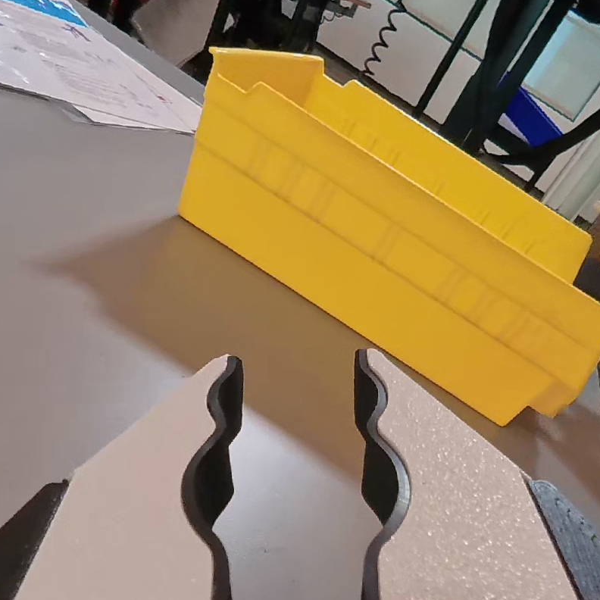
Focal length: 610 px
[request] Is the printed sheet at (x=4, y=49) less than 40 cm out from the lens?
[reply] No.
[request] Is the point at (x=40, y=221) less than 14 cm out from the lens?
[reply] No.
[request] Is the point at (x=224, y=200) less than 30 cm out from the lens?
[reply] No.
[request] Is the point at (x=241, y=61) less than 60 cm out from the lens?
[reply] Yes.
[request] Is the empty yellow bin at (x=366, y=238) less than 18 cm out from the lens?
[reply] No.
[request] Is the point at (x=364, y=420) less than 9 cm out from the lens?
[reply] No.
